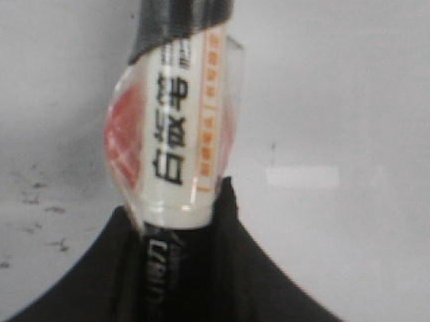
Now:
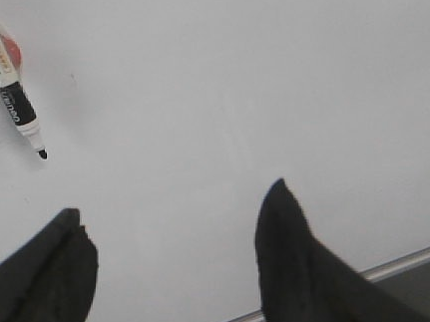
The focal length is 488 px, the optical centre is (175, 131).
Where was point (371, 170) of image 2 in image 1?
out of view
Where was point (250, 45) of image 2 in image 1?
out of view
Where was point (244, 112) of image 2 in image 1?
out of view
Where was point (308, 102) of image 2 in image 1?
out of view
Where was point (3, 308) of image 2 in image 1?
on the gripper
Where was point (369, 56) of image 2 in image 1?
out of view
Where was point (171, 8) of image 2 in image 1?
out of view
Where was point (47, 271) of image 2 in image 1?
on the gripper
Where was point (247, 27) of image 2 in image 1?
out of view
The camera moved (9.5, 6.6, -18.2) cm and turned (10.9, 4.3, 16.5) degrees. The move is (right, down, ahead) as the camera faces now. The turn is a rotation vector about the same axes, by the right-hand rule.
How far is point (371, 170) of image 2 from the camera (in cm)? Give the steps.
In image 1: out of view, so can't triangulate
Depth by eye: about 43.5 cm
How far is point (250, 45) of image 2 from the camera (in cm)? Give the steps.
In image 1: out of view, so can't triangulate
Depth by eye: about 36.4 cm
